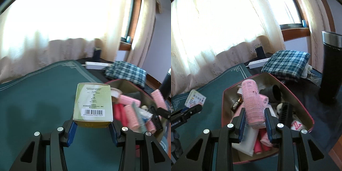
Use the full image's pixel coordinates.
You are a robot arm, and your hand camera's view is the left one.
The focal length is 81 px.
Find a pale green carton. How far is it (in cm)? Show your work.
Position in the image: (93, 102)
Edges: (75, 101), (111, 104)
Span in the image = sqrt((111 - 75)**2 + (104 - 101)**2) = 36 px
True span ~ 4.4 cm
Distance from the camera = focal length * true span / span in the image = 81 * 4.4 / 36 = 9.9 cm
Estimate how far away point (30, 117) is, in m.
0.191
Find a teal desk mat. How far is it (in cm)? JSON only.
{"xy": [32, 100], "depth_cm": 23.8}
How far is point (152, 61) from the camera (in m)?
1.827
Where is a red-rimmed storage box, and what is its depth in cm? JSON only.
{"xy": [125, 82], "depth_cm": 31.5}
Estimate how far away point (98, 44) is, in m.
0.568
